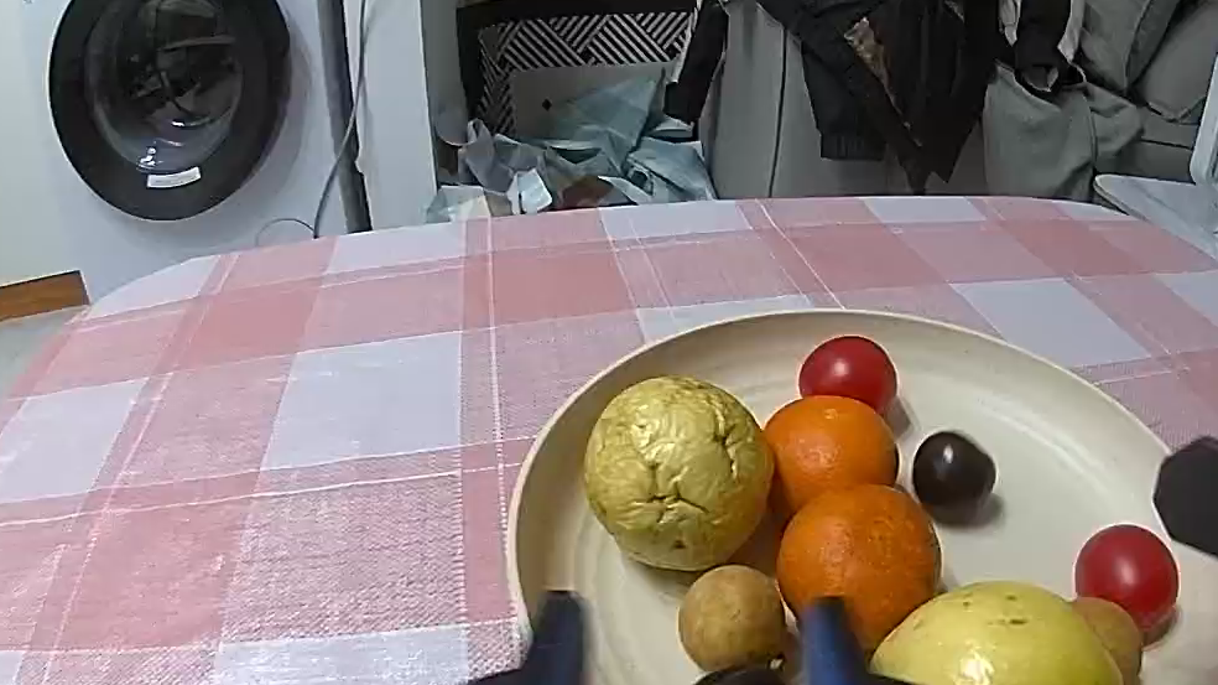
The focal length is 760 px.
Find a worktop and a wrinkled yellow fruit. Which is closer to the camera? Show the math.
Worktop: at (222, 435), depth: about 24.3 cm
Wrinkled yellow fruit: at (676, 472), depth: about 17.3 cm
Compare the depths: 17.3 < 24.3
Answer: wrinkled yellow fruit
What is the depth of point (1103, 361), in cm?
29.5
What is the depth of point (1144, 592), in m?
0.164
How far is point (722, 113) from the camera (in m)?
1.290
